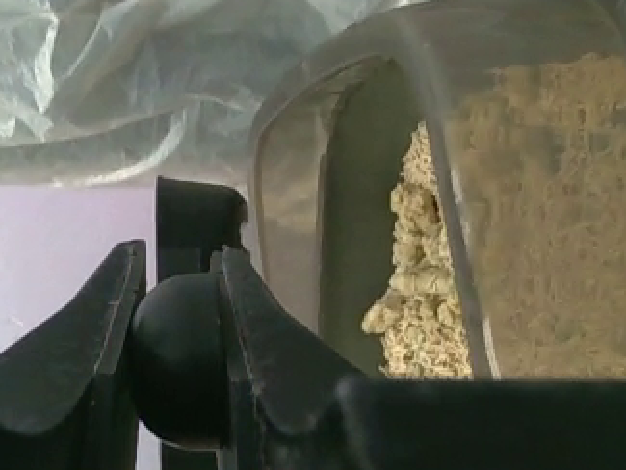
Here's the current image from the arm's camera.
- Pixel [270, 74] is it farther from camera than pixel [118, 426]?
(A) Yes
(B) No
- (A) Yes
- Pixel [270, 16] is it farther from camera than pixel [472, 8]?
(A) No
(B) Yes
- (B) Yes
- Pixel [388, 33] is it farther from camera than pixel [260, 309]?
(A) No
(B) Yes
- (B) Yes
